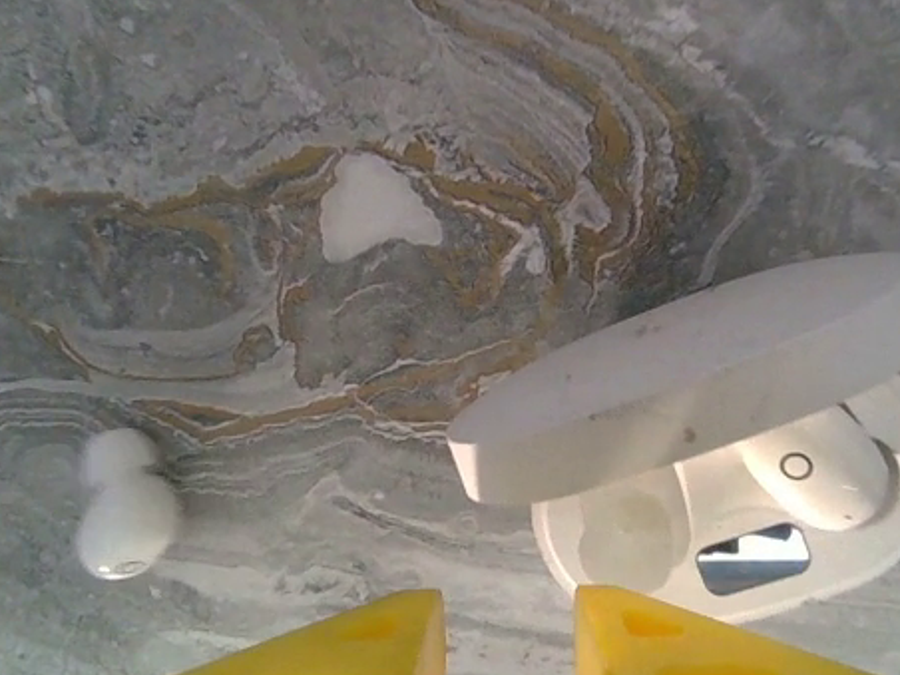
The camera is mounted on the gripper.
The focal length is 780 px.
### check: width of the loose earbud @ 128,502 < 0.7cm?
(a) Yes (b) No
b

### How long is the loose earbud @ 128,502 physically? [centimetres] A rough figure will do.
3cm

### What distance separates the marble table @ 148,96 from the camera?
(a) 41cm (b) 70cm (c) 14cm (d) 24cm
c

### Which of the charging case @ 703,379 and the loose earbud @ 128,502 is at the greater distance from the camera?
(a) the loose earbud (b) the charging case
a

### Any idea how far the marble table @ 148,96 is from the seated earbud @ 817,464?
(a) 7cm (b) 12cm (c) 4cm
b

